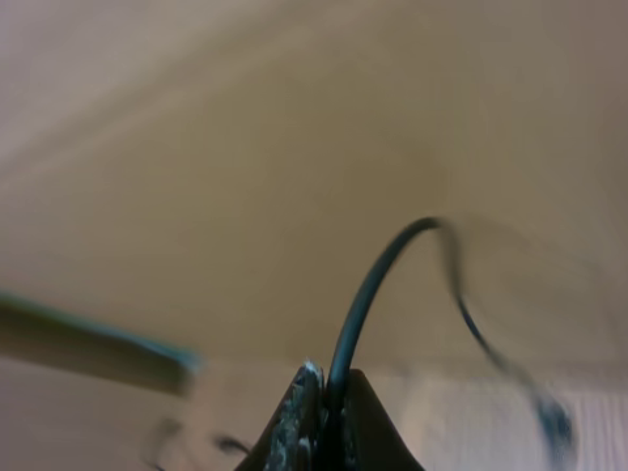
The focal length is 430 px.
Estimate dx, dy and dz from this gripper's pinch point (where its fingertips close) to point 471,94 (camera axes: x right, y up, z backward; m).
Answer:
(0.053, 0.086, -0.058)

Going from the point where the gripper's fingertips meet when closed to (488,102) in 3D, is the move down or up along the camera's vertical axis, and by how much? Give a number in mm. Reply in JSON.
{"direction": "up", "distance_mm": 84}

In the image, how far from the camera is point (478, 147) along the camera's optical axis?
0.573ft

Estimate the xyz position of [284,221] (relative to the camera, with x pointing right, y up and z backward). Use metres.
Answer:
(-0.017, 0.008, -0.263)

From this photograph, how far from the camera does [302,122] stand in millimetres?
185

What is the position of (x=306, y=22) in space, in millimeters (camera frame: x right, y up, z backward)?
(-2, 72, -143)

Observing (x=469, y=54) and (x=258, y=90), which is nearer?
(x=469, y=54)

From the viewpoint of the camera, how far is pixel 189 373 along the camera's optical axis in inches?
28.07

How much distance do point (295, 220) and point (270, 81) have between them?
103 mm

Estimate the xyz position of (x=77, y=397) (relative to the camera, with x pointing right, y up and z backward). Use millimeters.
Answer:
(-312, -214, -580)

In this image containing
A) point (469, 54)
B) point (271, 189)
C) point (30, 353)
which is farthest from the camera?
point (30, 353)

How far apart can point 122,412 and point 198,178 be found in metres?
0.52

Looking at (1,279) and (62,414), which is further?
(62,414)

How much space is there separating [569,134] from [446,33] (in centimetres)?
6.6

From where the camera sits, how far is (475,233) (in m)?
0.23

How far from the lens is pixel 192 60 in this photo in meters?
0.17

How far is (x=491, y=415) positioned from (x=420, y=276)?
220mm

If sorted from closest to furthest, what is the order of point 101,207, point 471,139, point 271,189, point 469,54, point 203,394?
point 469,54 < point 471,139 < point 271,189 < point 101,207 < point 203,394

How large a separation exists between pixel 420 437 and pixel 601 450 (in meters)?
0.17

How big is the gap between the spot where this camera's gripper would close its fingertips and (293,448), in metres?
0.04

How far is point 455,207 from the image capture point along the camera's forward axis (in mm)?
212

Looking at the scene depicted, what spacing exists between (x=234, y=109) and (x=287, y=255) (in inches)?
5.24

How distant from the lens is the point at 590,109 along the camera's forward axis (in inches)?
5.77

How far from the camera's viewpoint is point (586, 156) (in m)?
0.17

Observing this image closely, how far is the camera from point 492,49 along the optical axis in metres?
0.14

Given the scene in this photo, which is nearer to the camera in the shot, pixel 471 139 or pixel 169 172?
pixel 471 139

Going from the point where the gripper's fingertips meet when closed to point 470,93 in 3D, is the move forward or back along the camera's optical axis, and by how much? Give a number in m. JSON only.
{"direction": "forward", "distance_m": 0.058}
